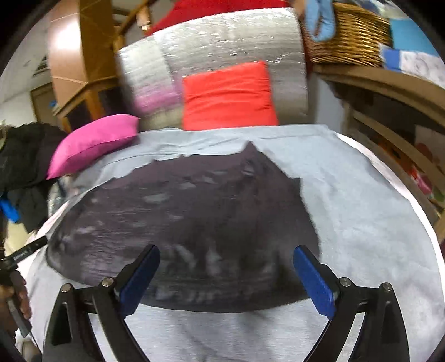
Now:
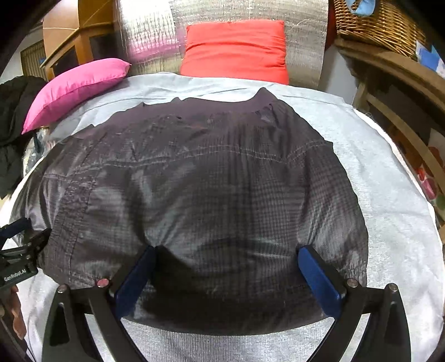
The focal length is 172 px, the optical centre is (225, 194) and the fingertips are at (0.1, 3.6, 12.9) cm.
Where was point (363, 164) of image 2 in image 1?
[334, 187]
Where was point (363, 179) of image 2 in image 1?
[332, 200]
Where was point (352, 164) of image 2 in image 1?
[322, 190]
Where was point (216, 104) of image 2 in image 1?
[214, 158]
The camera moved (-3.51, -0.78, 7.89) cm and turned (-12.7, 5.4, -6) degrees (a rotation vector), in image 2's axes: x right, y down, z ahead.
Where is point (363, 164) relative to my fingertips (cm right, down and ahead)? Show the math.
In image 1: (334, 187)
Lens distortion: too large to triangulate
Estimated depth ~ 19.5 cm
Right of the camera ~ 20.9 cm
Down from the camera ~ -4.6 cm
Offset = (right, down, depth) - fingertips = (20.9, -4.6, 19.5) - (0.1, 3.6, 12.9) = (20.8, -8.2, 6.6) cm
Between the fingers? no
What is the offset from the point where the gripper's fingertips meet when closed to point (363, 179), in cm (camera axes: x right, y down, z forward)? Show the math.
In image 1: (332, 200)
Lens distortion: too large to triangulate
Estimated depth ~ 17.7 cm
Right of the camera ~ 18.8 cm
Down from the camera ~ -2.1 cm
Offset = (right, down, depth) - fingertips = (18.8, -2.1, 17.7) - (0.1, 3.6, 12.9) = (18.7, -5.7, 4.8) cm
Between the fingers? no
